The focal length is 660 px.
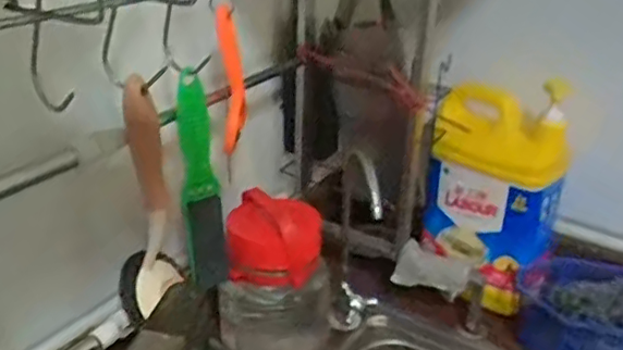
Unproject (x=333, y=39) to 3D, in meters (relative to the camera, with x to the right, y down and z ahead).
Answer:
(0.026, -0.157, 0.765)

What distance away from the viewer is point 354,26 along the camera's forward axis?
74.5cm

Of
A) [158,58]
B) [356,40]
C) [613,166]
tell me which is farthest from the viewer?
[356,40]

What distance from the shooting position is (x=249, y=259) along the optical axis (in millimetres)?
659

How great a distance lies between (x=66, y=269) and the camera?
0.654 meters

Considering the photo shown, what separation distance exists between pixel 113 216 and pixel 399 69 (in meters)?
0.334

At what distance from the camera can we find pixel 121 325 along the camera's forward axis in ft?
1.897

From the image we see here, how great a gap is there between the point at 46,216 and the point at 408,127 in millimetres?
383

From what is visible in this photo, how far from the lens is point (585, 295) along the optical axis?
0.673 metres

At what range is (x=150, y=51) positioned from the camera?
584mm

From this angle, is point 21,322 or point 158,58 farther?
point 21,322

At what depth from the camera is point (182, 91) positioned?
0.573 metres

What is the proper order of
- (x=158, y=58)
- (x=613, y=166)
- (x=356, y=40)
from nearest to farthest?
(x=158, y=58) → (x=613, y=166) → (x=356, y=40)

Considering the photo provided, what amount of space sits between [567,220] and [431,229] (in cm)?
18.3

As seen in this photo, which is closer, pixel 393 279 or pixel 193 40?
pixel 193 40

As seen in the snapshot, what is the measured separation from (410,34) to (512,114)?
17.0 cm

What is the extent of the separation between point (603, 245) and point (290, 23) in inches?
19.71

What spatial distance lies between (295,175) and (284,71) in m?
0.134

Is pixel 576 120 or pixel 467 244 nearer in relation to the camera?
pixel 576 120

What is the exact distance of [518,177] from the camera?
0.744m

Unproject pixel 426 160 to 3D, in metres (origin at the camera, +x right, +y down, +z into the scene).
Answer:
(0.135, -0.017, 0.778)

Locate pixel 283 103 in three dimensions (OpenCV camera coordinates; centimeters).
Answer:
(-3.5, -9.0, 82.9)

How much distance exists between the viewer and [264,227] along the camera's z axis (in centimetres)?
65.1
